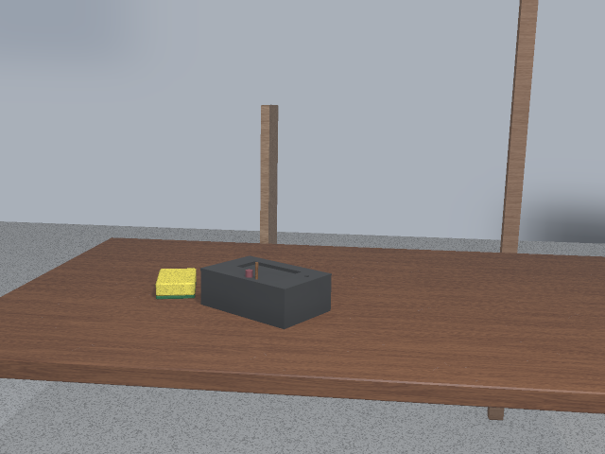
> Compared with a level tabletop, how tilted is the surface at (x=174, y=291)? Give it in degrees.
About 89°
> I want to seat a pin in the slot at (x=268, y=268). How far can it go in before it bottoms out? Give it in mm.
About 6mm
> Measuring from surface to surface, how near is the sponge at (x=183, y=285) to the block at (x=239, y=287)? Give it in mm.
About 37mm
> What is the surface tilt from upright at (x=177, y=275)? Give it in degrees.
About 90°
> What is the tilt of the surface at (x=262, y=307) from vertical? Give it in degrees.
About 0°
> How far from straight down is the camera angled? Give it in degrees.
About 79°
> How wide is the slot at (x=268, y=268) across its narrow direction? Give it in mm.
About 49mm
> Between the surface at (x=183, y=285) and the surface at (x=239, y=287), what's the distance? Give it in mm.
About 148mm
